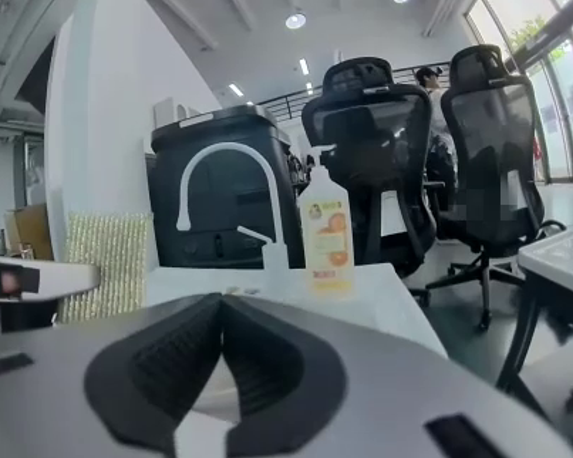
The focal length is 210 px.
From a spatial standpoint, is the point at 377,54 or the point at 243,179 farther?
the point at 377,54

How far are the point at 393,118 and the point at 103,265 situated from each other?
3.044ft

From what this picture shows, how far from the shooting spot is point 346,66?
67.9 centimetres

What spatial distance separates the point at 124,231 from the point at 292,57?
6.198 meters

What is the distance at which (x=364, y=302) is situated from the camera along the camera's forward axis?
0.425 m

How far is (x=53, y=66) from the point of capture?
2.118 ft

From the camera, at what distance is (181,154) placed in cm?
70.4

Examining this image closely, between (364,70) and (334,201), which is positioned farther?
(364,70)

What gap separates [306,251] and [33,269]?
42.3 centimetres

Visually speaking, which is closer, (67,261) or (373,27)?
(67,261)

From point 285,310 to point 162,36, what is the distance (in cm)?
315.9

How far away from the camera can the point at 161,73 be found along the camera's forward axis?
1679mm

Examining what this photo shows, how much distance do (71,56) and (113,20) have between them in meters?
0.222

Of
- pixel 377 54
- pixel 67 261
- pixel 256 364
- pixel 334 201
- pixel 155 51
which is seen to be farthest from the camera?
pixel 377 54

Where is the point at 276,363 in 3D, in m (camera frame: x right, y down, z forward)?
(-0.002, 0.051, 0.078)

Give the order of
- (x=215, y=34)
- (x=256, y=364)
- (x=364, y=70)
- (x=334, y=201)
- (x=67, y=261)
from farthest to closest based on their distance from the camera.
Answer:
(x=215, y=34)
(x=364, y=70)
(x=334, y=201)
(x=67, y=261)
(x=256, y=364)

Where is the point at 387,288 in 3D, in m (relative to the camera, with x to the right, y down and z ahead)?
(0.204, 0.120, 0.438)

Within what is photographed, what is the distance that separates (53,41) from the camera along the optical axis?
646 millimetres

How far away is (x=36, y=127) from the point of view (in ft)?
4.657

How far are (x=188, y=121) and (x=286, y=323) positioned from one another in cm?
73.9

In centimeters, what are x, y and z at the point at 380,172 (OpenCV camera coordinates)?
(35.8, -19.8, 79.2)

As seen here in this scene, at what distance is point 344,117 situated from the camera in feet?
2.389

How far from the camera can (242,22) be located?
12.242 feet
